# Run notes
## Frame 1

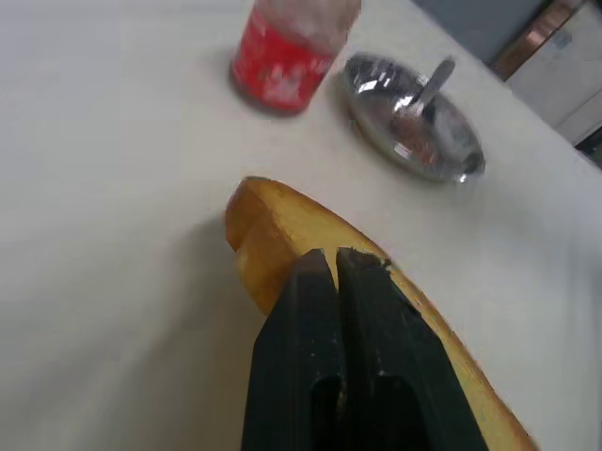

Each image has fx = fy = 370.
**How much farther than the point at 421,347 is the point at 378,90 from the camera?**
268 mm

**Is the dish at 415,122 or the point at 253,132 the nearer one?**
The point at 253,132

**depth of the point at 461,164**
319 mm

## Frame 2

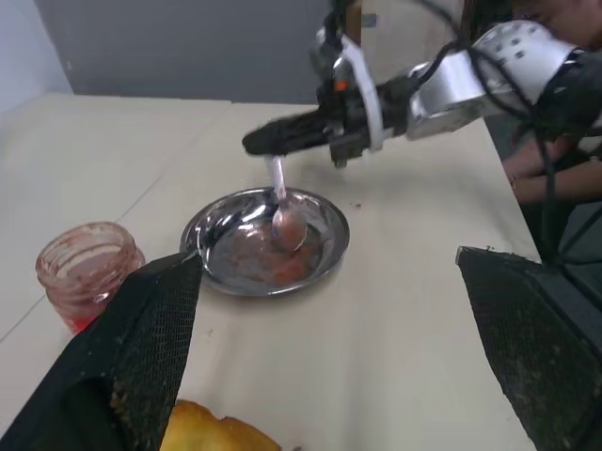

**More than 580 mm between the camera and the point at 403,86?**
No

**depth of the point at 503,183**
409 mm

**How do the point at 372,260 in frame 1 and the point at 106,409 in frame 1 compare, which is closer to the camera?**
The point at 372,260 in frame 1

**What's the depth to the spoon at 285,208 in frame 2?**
349 mm

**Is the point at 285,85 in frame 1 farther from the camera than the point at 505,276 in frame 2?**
Yes

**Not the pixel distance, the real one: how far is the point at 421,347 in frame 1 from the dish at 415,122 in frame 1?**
314 mm

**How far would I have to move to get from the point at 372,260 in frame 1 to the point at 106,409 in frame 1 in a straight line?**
100 mm

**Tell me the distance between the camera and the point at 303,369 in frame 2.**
247 mm

